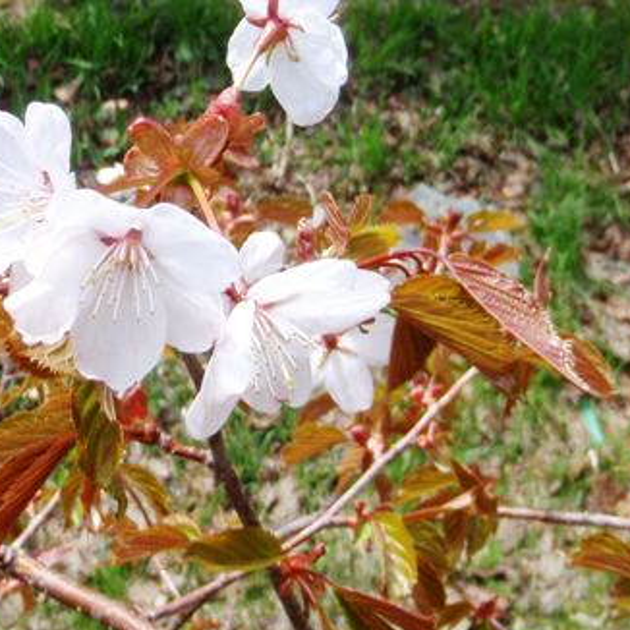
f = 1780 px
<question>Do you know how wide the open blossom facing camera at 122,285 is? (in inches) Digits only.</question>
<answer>1.3</answer>
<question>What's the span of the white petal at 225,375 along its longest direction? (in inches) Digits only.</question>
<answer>0.8</answer>
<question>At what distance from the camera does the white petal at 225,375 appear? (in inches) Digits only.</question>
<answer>10.3</answer>
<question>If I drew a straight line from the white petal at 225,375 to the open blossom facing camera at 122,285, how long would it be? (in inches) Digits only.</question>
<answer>0.9</answer>
